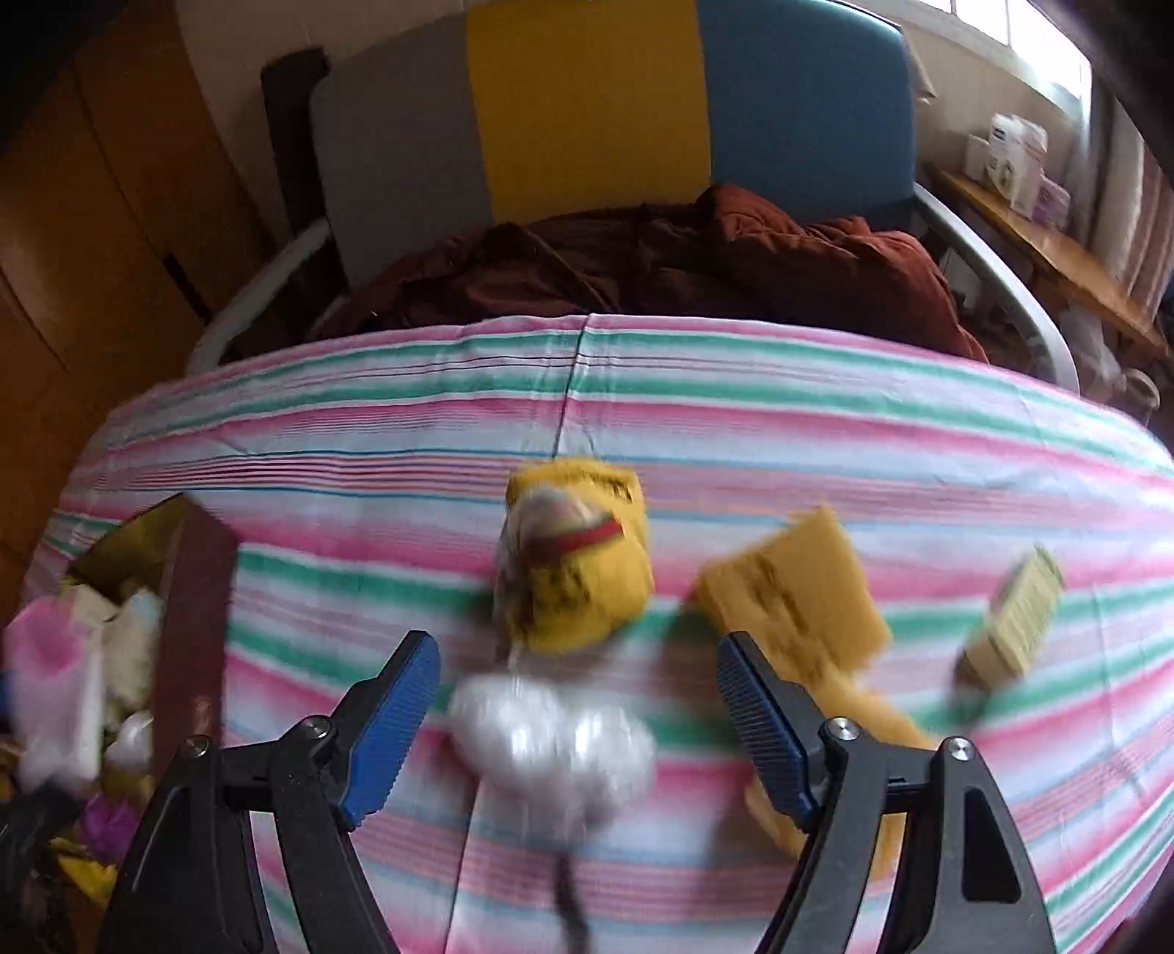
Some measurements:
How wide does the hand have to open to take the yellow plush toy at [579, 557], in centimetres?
about 6 cm
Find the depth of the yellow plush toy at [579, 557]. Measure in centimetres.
about 15 cm
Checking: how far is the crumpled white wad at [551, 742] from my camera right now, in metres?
about 0.13 m
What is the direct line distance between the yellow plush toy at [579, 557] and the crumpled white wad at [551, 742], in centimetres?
about 6 cm
